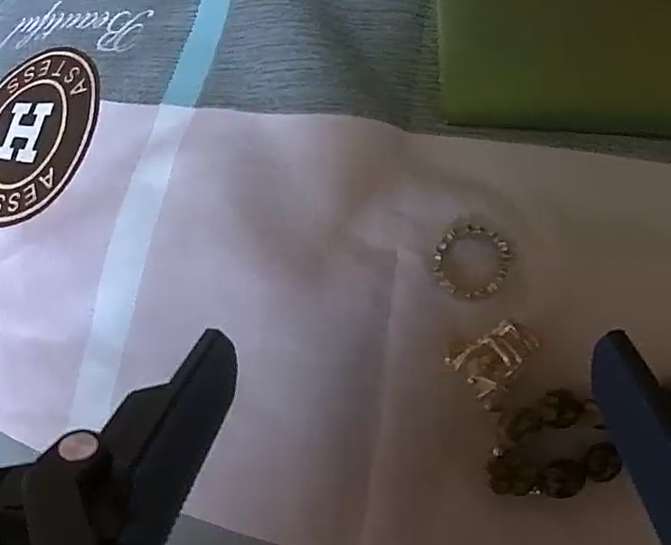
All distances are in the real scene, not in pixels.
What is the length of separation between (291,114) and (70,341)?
0.108 m

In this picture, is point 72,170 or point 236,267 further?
point 72,170

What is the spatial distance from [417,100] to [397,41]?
1.01 inches

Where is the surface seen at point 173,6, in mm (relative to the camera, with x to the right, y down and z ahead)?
(-70, -105, 202)

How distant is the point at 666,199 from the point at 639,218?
1.1cm

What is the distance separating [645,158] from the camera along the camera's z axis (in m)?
0.149

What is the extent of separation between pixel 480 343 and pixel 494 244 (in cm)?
3.1

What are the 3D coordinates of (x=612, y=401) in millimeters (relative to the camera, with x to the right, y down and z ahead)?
(53, 27, 98)

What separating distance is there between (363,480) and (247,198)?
0.300 ft

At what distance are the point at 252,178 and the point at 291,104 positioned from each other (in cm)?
2.8

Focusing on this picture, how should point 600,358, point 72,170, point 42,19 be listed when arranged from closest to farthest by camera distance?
point 600,358
point 72,170
point 42,19

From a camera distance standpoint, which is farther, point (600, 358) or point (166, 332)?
point (166, 332)

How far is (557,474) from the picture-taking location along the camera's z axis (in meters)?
0.132

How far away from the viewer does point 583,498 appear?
0.132 m

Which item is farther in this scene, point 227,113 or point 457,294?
point 227,113

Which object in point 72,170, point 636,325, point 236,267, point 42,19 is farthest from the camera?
point 42,19

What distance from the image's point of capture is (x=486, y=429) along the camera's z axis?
0.143 metres

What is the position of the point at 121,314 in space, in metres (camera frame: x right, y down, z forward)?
(-0.070, 0.015, 0.173)

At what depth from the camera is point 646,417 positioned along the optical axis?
8.3cm

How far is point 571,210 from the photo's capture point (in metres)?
0.151

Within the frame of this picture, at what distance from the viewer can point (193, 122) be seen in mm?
185

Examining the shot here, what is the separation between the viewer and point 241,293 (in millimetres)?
166

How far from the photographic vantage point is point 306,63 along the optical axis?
18.1 centimetres
